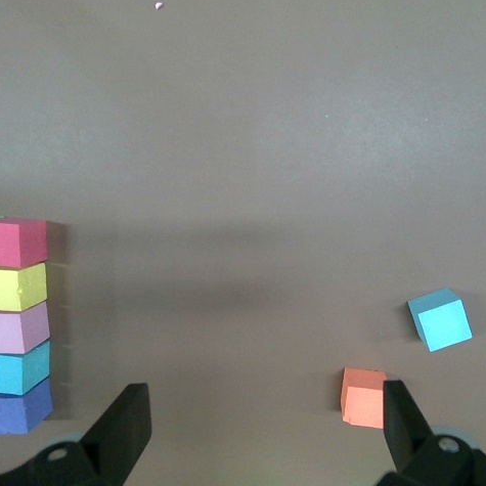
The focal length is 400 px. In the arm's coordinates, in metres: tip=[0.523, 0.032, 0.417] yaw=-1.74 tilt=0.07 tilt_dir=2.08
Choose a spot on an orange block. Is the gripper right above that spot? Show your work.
Orange block: pixel (363, 397)
Spot straight below the gripper: (299, 236)
Offset right in the image ≈ 0.090 m
Offset up in the image ≈ -0.225 m
Image right, in the arm's axes = (cos(yaw), sin(yaw)) = (cos(-1.74), sin(-1.74)) = (-0.168, -0.986)
Image up, in the arm's axes = (-sin(yaw), cos(yaw)) = (0.986, -0.168)
Move = offset right × image right + offset up × image up = 0.090 × (-0.168, -0.986) + (-0.225) × (0.986, -0.168) = (-0.237, -0.051) m
Goal = tip + move = (0.523, 0.032) + (-0.237, -0.051) = (0.286, -0.019) m
Length of the move = √((-0.237)² + (-0.051)²) = 0.242 m
Lined up (within 0.02 m)? 0.242 ≥ 0.02, so no
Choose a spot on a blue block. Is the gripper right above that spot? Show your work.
Blue block: pixel (441, 320)
Spot straight below the gripper: (299, 236)
Offset right in the image ≈ 0.194 m
Offset up in the image ≈ -0.110 m
Image right, in the arm's axes = (cos(yaw), sin(yaw)) = (cos(-1.74), sin(-1.74)) = (-0.168, -0.986)
Image up, in the arm's axes = (-sin(yaw), cos(yaw)) = (0.986, -0.168)
Move = offset right × image right + offset up × image up = 0.194 × (-0.168, -0.986) + (-0.110) × (0.986, -0.168) = (-0.141, -0.173) m
Goal = tip + move = (0.523, 0.032) + (-0.141, -0.173) = (0.382, -0.141) m
Length of the move = √((-0.141)² + (-0.173)²) = 0.223 m
Lined up (within 0.02 m)? 0.223 ≥ 0.02, so no
